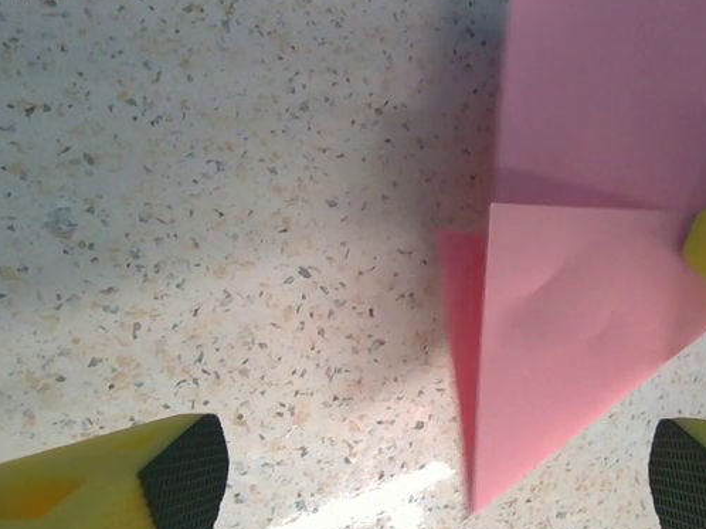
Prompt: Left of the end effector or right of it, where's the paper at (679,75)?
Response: Right

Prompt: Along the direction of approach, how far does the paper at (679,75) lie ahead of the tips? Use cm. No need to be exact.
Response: 11 cm

